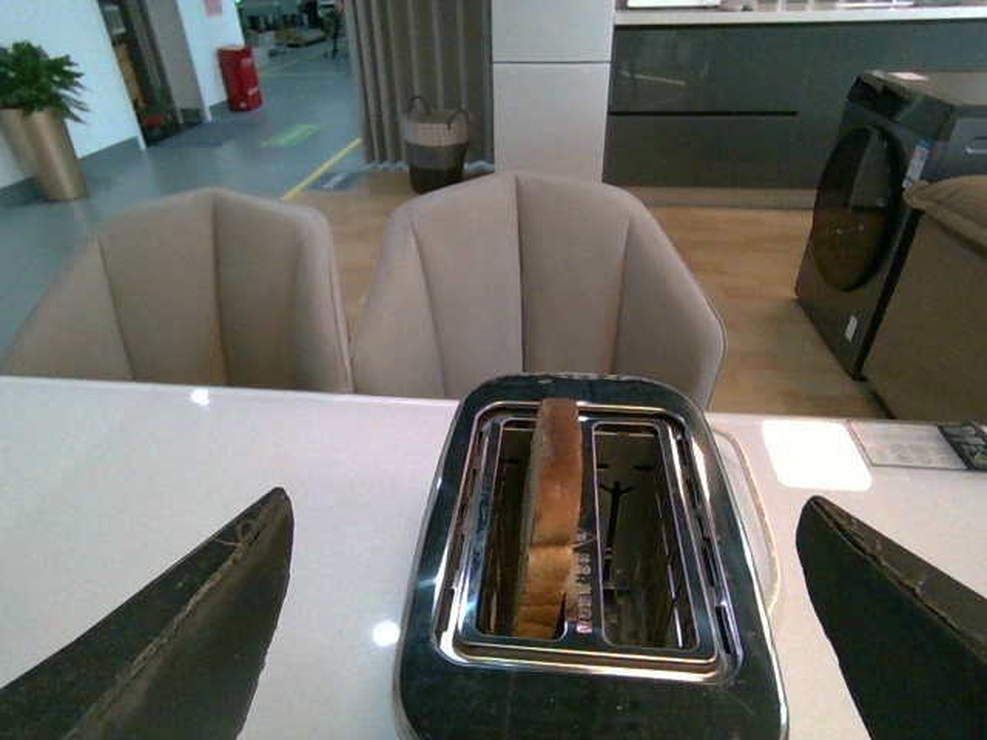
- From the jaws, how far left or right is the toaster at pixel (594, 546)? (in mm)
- Right by 39 mm.
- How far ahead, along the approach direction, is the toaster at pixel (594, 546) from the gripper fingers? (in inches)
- Around 5.2 in.
